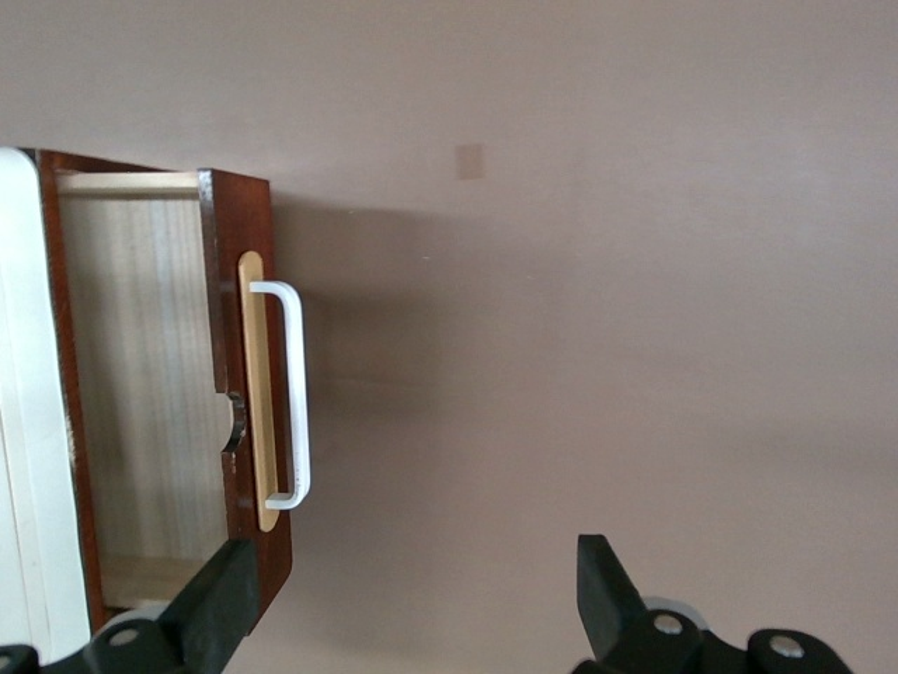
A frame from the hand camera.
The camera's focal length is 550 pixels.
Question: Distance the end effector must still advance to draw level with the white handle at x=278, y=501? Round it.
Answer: roughly 0.23 meters

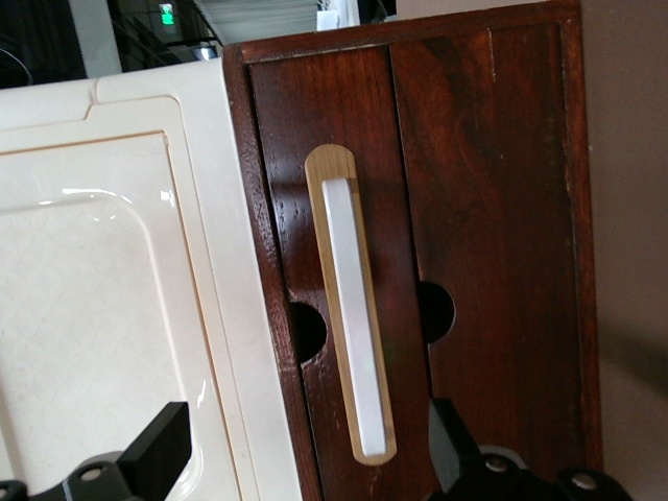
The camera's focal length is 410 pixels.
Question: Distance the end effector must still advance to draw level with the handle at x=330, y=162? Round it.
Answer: roughly 0.08 meters

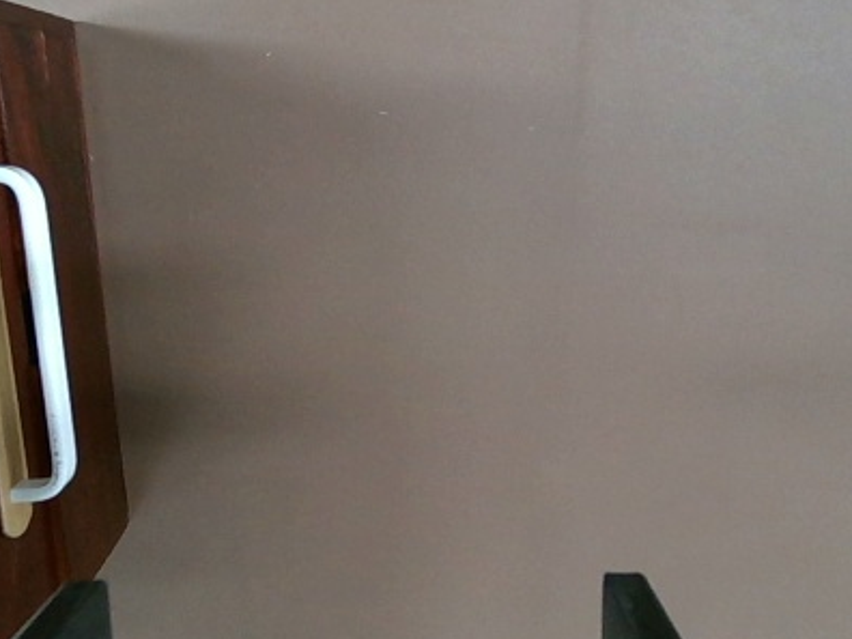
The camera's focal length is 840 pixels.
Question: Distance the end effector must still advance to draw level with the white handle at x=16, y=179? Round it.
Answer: roughly 0.24 meters

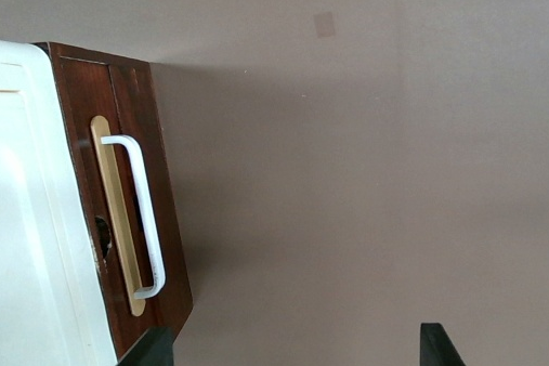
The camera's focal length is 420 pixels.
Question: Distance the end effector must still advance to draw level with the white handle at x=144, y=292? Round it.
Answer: roughly 0.25 meters

